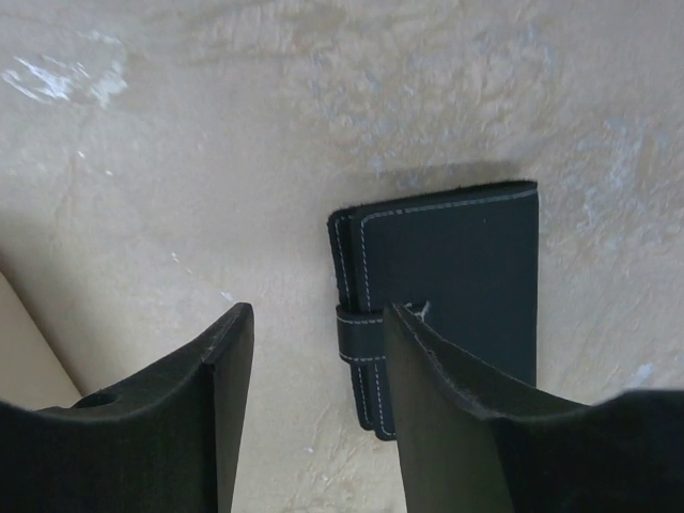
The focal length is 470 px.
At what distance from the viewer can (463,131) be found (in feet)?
0.591

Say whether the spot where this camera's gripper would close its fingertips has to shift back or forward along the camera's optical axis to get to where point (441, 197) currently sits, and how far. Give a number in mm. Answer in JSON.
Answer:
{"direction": "forward", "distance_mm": 22}

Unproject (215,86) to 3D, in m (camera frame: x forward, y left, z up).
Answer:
(0.171, 0.047, 0.063)

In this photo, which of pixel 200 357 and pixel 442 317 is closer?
pixel 200 357

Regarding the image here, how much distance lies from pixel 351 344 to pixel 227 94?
0.106 meters

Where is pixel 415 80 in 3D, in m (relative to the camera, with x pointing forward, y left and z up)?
(0.173, -0.027, 0.065)

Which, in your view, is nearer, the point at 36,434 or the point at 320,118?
the point at 36,434

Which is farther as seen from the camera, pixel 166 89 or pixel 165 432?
pixel 166 89

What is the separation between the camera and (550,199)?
190 millimetres

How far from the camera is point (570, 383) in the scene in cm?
21.8

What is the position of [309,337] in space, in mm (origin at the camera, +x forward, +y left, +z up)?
(206, 15, -36)

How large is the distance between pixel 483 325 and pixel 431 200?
0.182ft

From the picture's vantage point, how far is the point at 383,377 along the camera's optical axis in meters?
0.190

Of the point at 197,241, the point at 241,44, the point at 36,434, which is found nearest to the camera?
the point at 36,434

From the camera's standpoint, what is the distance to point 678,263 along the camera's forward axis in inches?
7.92

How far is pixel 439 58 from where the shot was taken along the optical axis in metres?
0.171

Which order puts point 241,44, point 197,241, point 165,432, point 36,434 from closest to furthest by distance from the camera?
point 36,434
point 165,432
point 241,44
point 197,241

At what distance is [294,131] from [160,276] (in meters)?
0.083

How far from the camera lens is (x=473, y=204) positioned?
0.558ft

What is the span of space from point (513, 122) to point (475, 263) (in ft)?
0.183

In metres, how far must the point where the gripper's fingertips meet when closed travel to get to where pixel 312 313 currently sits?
0.054

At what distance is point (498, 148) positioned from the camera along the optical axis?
18.2cm

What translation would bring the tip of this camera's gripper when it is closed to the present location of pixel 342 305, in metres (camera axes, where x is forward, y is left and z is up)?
(0.038, -0.008, -0.002)

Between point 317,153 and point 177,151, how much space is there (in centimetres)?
5.4

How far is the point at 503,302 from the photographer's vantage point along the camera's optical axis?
18.4 cm

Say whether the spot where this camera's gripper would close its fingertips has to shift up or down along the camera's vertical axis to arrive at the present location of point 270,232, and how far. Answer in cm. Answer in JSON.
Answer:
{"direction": "up", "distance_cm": 2.7}

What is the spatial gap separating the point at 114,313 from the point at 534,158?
0.186 metres
